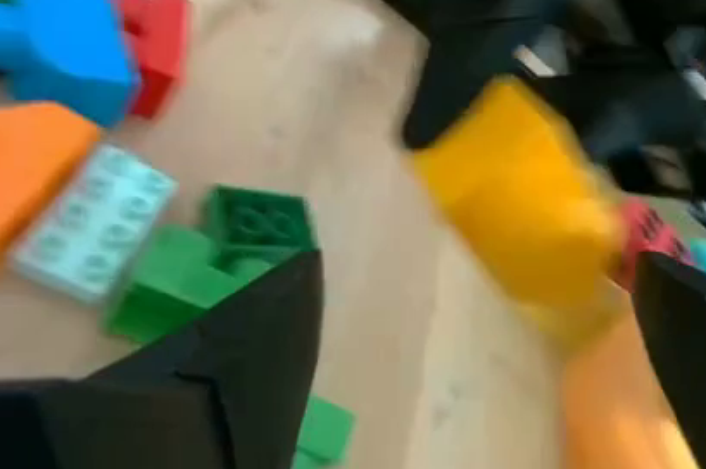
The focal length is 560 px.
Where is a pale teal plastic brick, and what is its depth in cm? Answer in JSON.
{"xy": [76, 247], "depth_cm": 20.2}
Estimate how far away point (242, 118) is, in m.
0.312
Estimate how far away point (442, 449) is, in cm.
26.9
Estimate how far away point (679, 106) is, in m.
0.165
